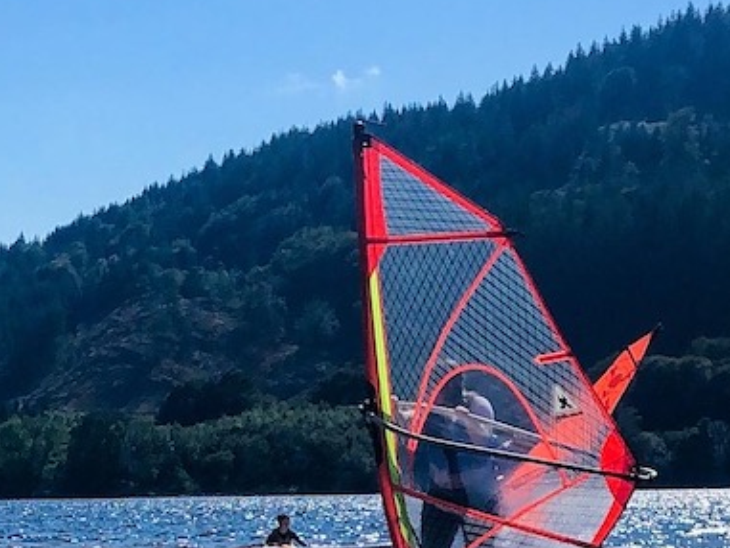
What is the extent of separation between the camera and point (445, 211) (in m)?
24.8

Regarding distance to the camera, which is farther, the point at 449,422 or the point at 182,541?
the point at 182,541

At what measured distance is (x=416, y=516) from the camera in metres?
25.3

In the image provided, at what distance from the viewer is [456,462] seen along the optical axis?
82.5 feet

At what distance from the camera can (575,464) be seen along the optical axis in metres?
25.9

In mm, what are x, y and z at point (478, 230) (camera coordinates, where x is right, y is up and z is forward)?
(1785, 679, 25043)

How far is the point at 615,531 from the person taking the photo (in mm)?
78605

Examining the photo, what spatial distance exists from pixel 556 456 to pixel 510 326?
229 centimetres

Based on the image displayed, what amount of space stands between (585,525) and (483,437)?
2.72 meters

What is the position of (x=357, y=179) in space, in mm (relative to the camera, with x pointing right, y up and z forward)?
(-125, 1474, 24412)

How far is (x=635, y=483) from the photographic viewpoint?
86.5 feet

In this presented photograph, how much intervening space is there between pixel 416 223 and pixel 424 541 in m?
5.23

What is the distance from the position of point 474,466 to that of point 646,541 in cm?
4748

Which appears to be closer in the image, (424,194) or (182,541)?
(424,194)

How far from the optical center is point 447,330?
25272mm

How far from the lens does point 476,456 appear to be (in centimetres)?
2517

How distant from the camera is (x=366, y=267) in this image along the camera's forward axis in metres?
24.7

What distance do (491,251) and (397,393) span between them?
108 inches

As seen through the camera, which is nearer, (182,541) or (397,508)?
(397,508)

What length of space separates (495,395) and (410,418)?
1565 millimetres

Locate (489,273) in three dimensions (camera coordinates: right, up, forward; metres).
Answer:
(2.00, 0.01, 25.39)
